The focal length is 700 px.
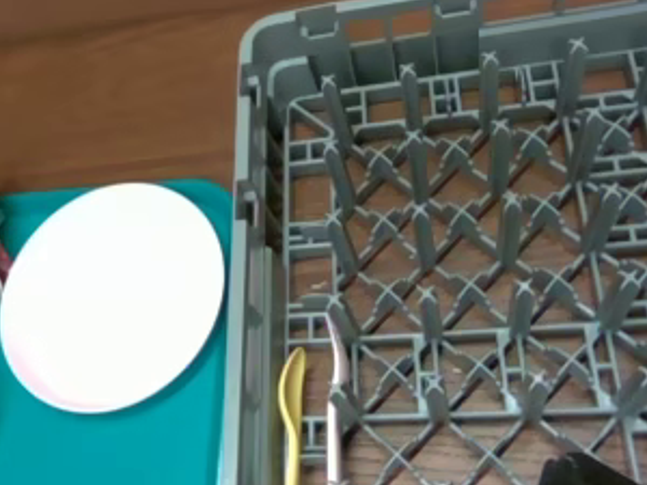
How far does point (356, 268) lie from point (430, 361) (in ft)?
0.266

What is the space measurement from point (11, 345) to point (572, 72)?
453mm

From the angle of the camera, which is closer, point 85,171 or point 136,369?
point 136,369

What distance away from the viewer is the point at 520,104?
0.524 m

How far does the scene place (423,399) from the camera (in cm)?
45.2

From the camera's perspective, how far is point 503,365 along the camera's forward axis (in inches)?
17.76

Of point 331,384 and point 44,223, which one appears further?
point 44,223

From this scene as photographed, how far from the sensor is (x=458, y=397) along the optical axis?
44.9 centimetres

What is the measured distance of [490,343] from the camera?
464mm

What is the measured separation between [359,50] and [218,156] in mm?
147

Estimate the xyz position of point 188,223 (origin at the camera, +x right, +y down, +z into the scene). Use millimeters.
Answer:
(-106, -15, 539)

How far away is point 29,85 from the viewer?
0.669m

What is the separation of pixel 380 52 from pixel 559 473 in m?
0.466

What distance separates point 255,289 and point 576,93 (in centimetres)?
26.3

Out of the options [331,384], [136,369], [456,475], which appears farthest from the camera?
[136,369]

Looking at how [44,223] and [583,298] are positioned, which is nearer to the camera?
[583,298]

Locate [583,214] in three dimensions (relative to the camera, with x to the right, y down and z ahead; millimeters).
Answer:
(170, -19, 483)

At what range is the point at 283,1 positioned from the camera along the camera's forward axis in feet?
2.123

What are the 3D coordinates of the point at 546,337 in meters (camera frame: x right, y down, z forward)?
(0.139, 0.060, 0.459)

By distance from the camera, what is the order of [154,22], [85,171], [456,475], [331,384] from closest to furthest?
[456,475] → [331,384] → [85,171] → [154,22]

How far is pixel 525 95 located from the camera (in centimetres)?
52.7

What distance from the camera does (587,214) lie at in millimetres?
479

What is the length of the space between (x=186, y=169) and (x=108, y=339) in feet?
0.518
